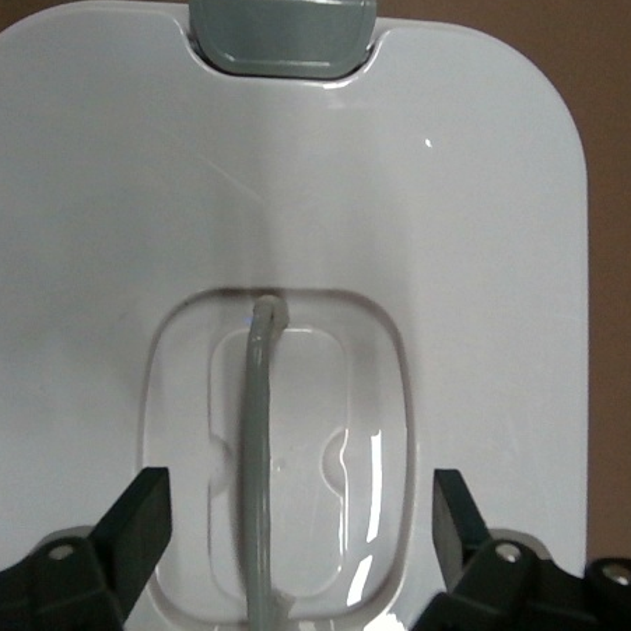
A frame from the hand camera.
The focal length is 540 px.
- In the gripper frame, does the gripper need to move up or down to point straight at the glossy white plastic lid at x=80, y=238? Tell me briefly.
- Move up.
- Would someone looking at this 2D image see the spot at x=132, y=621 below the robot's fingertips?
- Yes.
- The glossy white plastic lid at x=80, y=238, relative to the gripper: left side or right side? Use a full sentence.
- For alignment with the glossy white plastic lid at x=80, y=238, the direction of travel is left.
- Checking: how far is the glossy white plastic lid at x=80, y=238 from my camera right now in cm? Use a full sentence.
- Along the camera's viewing axis, the glossy white plastic lid at x=80, y=238 is 18.1 cm out.
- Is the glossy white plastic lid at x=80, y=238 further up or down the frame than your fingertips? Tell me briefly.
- In the frame, the glossy white plastic lid at x=80, y=238 appears further up.
